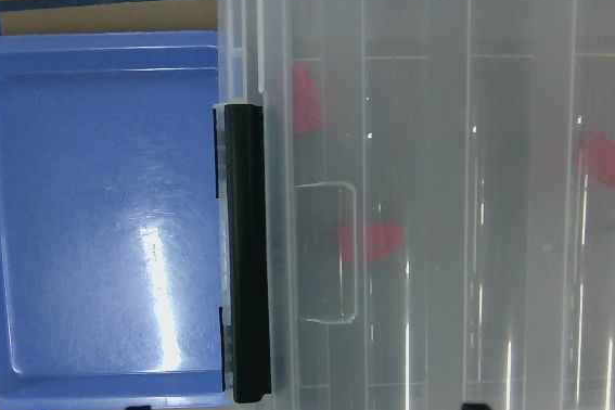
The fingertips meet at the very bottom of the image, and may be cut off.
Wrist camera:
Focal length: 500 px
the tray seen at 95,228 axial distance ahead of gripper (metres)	0.308
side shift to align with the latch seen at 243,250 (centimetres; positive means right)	-2.8
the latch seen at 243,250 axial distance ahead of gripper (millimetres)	139
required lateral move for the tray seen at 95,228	left
